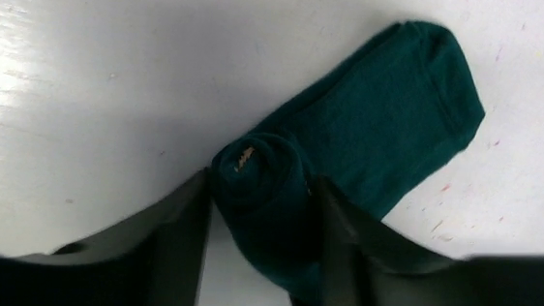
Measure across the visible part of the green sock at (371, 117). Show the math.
True span: about 13.3 cm
Opposite edges: (245, 255), (450, 33)
Apparent span = sqrt((450 - 245)^2 + (255 - 33)^2) = 302 px
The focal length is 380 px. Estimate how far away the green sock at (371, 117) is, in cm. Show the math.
Depth = focal length * true span / apparent span = 380 * 13.3 / 302 = 16.7 cm
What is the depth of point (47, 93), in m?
0.12
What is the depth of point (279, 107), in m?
0.15
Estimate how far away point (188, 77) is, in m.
0.14
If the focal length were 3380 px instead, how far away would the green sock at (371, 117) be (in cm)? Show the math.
Depth = focal length * true span / apparent span = 3380 * 13.3 / 302 = 148.9 cm
